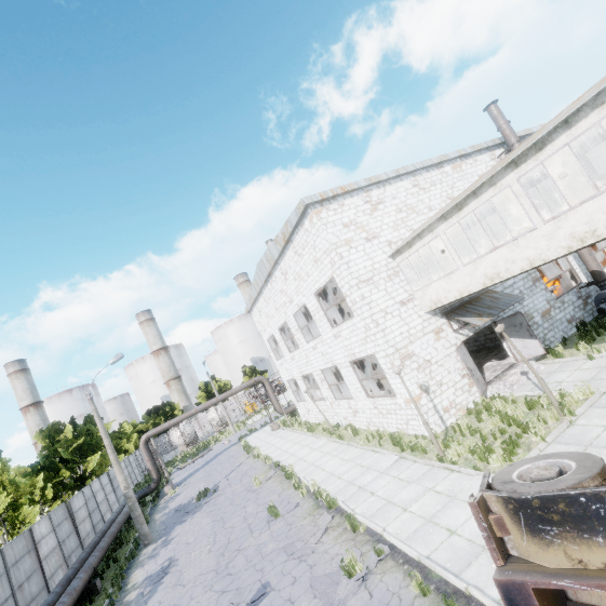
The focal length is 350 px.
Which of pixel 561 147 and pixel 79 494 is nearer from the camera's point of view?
pixel 561 147

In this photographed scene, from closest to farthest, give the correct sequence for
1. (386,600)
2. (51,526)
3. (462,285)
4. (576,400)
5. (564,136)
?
(386,600), (564,136), (576,400), (462,285), (51,526)

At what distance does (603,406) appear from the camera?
1011cm

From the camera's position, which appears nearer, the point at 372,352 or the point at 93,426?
the point at 372,352

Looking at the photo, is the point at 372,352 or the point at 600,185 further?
the point at 372,352

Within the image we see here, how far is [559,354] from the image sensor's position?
49.6ft

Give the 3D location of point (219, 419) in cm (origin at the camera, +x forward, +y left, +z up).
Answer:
(5641, 1351, -1901)

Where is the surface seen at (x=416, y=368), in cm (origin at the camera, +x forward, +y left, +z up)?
(1457, -480, -278)

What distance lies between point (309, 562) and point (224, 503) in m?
10.8

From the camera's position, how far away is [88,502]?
26.6 metres

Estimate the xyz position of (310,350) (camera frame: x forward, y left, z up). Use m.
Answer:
(22.31, -0.50, -3.07)

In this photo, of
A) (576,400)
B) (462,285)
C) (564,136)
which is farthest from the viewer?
(462,285)

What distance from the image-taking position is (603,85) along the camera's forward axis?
297 inches

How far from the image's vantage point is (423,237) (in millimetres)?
13790

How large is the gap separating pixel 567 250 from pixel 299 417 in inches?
1081

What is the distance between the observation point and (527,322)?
52.0 feet

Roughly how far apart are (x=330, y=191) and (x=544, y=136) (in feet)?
27.5

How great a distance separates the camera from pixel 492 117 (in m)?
19.4

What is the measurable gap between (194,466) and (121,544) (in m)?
16.0

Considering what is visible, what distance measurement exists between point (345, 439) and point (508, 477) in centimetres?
1582

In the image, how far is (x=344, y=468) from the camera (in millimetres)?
15337

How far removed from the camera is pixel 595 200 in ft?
27.9

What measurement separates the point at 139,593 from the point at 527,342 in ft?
63.3
